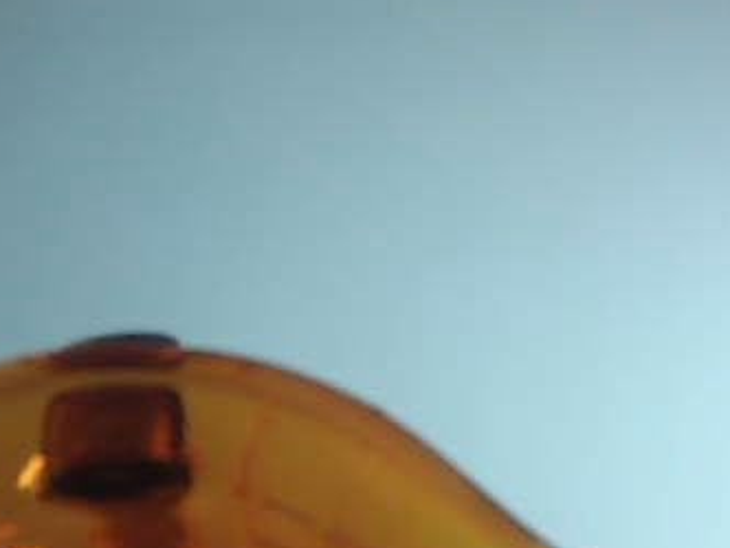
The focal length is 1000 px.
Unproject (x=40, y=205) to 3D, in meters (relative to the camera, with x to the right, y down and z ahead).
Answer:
(-0.217, -0.046, 0.657)

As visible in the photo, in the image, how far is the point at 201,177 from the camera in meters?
0.673

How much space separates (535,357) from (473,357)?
0.131ft

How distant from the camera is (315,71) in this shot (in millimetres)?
702

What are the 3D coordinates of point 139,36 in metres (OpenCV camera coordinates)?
(-0.158, -0.166, 0.698)

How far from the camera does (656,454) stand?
658 mm

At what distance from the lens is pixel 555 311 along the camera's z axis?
2.208ft

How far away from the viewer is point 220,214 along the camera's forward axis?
667 mm

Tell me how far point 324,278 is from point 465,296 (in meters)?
0.093

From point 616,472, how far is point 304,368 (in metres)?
0.209

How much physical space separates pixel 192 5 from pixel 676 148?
1.137ft

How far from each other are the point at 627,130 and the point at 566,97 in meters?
0.047

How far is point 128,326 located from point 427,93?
260 millimetres

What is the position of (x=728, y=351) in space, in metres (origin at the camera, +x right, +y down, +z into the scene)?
(0.234, 0.051, 0.678)

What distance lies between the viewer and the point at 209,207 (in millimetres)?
668

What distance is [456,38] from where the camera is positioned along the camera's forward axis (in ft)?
2.361

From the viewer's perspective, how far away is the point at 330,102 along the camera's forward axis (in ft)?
2.287

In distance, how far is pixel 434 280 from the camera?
670 mm
